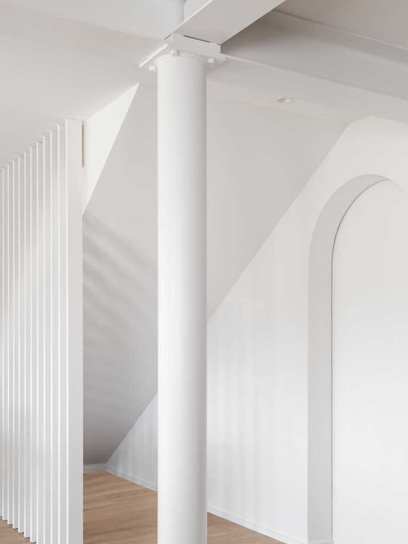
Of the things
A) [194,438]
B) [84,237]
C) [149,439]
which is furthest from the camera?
[149,439]

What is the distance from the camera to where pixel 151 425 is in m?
6.56

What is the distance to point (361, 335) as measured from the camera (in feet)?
14.7

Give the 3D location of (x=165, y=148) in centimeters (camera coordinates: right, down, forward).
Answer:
(-14, -46, 283)

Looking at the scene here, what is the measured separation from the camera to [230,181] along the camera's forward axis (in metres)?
4.56

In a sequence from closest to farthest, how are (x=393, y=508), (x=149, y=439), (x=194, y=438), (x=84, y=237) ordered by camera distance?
(x=194, y=438) → (x=393, y=508) → (x=84, y=237) → (x=149, y=439)

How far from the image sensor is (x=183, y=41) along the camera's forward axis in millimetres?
2809

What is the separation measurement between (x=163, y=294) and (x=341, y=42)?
137 cm

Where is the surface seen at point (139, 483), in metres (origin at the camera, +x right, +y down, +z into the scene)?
(-0.60, 1.95, 6.69)

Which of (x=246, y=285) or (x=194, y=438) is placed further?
(x=246, y=285)

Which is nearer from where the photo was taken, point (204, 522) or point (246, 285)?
point (204, 522)

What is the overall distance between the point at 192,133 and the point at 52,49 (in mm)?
870

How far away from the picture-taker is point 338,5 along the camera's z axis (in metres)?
2.90

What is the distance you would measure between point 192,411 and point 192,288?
1.53 feet

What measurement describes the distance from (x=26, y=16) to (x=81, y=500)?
8.90 feet

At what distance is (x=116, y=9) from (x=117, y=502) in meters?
4.31

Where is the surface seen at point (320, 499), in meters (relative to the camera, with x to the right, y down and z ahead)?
(0.74, 1.44, 4.56)

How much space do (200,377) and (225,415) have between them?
277 cm

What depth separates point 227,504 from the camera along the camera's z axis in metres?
5.39

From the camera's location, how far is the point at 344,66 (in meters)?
3.23

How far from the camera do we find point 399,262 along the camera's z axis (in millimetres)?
4258

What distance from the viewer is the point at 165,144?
2.83m

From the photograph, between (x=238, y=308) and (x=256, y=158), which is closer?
(x=256, y=158)
